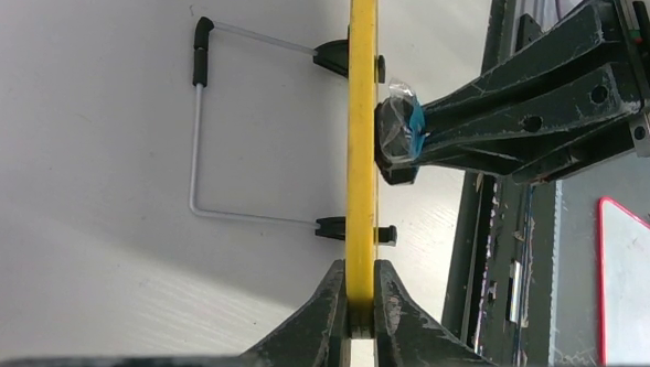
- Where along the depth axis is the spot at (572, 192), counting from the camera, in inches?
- 24.4 inches
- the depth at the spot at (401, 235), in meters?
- 0.428 meters
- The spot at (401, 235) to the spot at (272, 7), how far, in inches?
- 9.0 inches
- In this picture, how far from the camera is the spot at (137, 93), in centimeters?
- 33.2 centimeters
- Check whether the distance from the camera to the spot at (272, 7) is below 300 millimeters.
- no
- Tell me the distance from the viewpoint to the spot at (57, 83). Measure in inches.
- 12.0 inches
